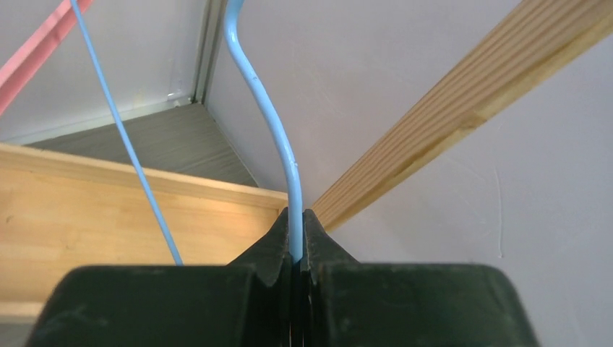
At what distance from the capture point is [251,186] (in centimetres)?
66.1

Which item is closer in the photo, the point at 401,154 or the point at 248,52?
the point at 401,154

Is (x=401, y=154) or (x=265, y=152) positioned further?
(x=265, y=152)

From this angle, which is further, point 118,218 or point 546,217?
point 118,218

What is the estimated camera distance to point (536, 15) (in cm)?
17.4

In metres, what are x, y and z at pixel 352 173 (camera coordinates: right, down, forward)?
(0.053, -0.004, 0.336)

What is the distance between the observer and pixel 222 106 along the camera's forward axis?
2.266ft

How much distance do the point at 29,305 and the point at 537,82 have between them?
56.7 centimetres

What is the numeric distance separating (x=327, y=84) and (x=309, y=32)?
8.0 centimetres

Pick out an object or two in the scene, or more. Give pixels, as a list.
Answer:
- blue hanger (291, 170)

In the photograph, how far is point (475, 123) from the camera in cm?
20.8

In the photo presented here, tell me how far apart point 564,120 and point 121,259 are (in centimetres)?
59.1

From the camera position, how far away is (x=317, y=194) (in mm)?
572

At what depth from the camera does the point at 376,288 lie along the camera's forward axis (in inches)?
1.29

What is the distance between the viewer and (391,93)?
1.309 ft

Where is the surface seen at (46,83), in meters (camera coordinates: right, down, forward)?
(-0.411, -0.151, 0.497)

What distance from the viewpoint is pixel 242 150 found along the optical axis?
690 millimetres

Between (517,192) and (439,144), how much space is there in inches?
6.72
